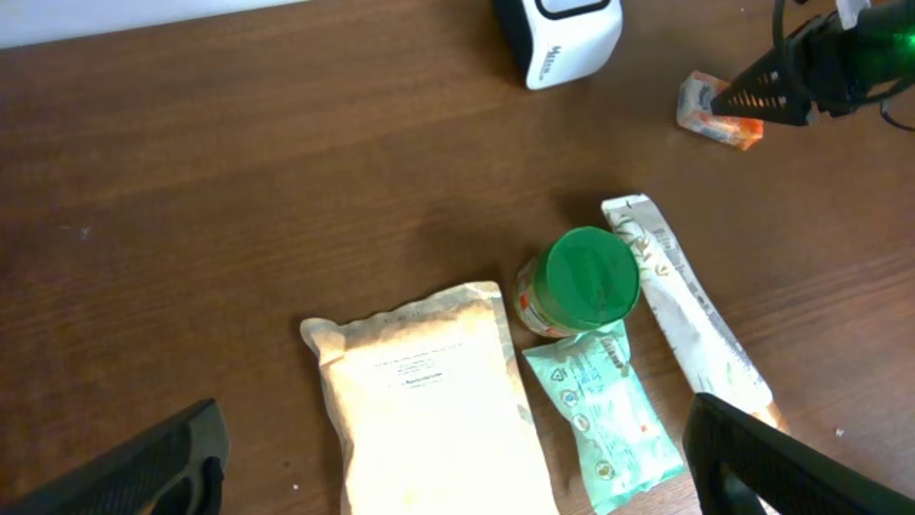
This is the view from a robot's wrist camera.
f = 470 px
Which side of the teal pouch, right or left from the camera's view, is nearer to the packet at (423, 388) for a hand to reach in? left
Reading the objects left to right like words in a sentence, does the packet at (423, 388) come before or after the teal pouch? before
